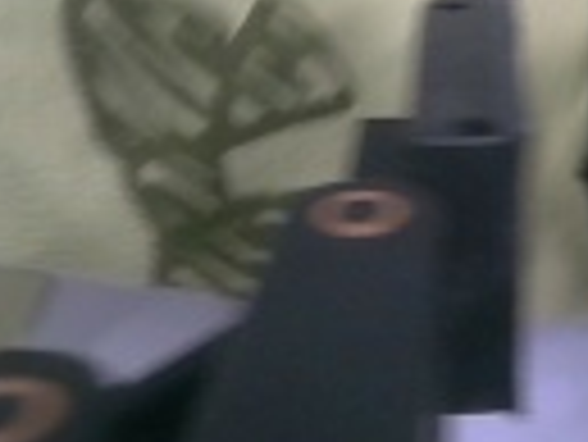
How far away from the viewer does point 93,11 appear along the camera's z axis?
0.420 feet

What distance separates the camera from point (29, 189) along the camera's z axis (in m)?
0.12

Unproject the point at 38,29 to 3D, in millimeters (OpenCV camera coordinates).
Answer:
(-30, -24, 129)

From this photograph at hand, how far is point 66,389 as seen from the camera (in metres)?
0.07

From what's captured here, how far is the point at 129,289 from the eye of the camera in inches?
4.84

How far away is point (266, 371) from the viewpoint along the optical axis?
67mm

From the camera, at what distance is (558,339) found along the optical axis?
4.79 inches

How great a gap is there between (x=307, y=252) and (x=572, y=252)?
5.4cm

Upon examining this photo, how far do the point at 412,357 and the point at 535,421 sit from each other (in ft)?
0.23

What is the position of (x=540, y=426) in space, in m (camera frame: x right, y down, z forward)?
(0.032, 0.027, 0.128)

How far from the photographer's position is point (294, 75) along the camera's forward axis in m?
0.12

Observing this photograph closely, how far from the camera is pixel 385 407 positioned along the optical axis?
6.2cm

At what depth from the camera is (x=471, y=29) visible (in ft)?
0.34

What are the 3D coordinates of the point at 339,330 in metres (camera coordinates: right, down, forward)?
(0.003, 0.007, 0.069)
